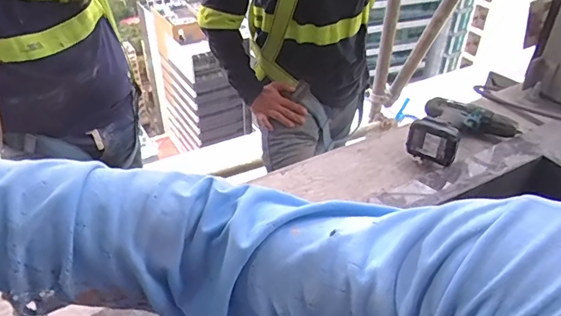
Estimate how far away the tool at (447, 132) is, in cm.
81.2
